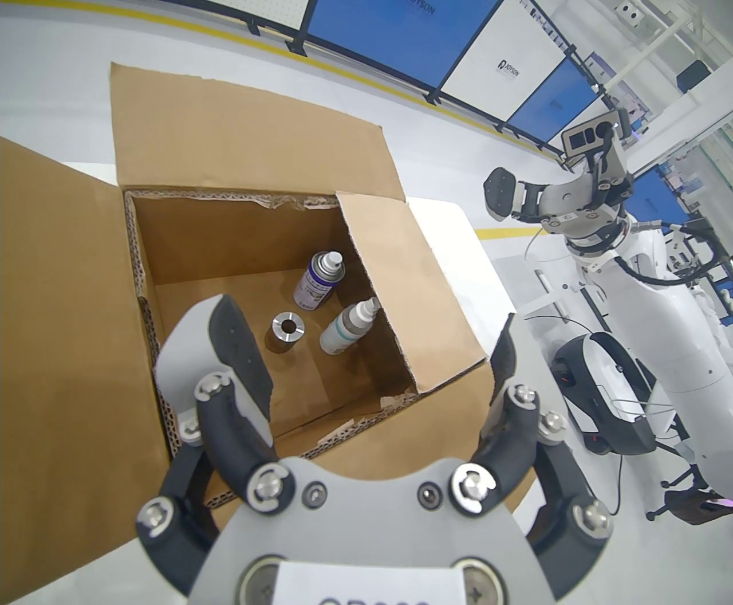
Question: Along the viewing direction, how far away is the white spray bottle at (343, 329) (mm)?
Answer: about 329 millimetres

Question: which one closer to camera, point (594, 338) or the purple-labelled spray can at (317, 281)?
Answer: the purple-labelled spray can at (317, 281)

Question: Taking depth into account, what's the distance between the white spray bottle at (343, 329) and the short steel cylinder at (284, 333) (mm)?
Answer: about 70 millimetres

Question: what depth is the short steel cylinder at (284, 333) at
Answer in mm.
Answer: about 323 millimetres

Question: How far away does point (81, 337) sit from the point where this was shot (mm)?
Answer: about 133 millimetres

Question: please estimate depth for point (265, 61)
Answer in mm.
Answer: about 1618 millimetres

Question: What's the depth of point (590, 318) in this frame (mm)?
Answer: about 2310 millimetres

